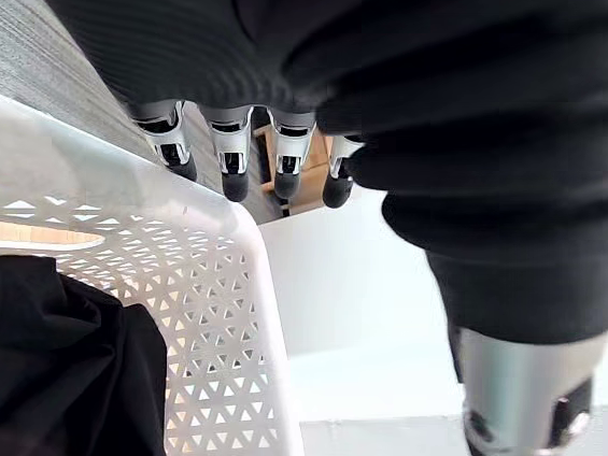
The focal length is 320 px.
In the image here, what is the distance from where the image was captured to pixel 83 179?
0.304 feet

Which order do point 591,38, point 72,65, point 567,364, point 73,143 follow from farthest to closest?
point 72,65, point 73,143, point 567,364, point 591,38

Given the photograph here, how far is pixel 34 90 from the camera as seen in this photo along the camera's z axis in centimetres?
59.3

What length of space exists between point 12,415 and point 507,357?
12.5cm

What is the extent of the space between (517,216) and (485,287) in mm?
15

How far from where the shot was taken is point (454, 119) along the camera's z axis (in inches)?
2.03

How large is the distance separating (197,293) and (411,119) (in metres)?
0.183

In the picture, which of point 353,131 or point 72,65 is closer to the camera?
point 353,131

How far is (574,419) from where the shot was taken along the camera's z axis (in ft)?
0.230

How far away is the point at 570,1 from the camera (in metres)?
0.039

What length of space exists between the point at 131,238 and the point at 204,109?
75 millimetres

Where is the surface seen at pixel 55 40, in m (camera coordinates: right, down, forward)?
(-0.497, -0.375, 0.651)

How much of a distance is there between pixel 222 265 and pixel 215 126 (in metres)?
0.099

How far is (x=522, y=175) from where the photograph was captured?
0.161 ft

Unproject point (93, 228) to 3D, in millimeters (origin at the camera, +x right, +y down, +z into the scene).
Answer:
(-77, 0, 119)

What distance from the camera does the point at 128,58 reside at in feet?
0.248

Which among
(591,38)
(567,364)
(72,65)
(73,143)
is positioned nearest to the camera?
(591,38)

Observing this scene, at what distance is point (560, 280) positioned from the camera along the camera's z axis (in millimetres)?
54

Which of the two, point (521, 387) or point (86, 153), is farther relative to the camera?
point (86, 153)

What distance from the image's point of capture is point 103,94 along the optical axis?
0.736m

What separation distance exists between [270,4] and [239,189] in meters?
0.127

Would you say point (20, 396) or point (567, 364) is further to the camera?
point (20, 396)

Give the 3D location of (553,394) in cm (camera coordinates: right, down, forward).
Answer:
(4.9, 3.3, 6.4)
